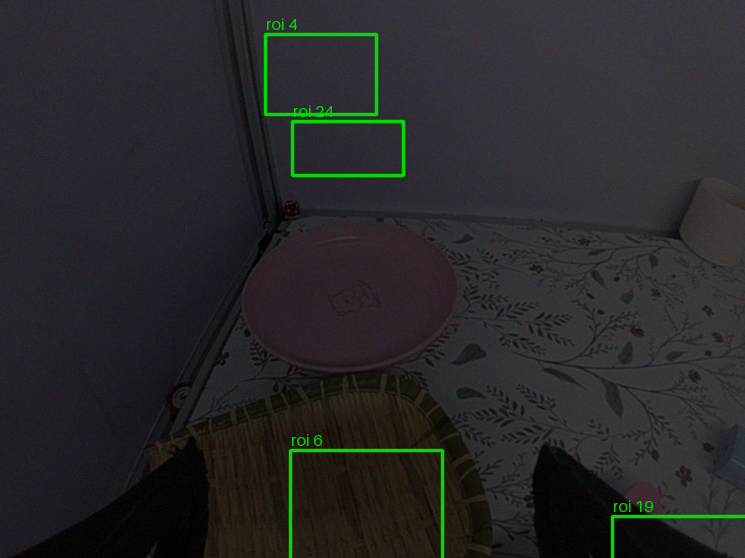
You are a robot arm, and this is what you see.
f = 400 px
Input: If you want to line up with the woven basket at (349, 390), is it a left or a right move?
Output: Left.
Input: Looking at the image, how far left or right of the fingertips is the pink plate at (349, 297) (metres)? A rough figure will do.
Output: 0.02 m to the left.
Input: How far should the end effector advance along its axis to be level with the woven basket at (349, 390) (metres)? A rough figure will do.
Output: 0.14 m.
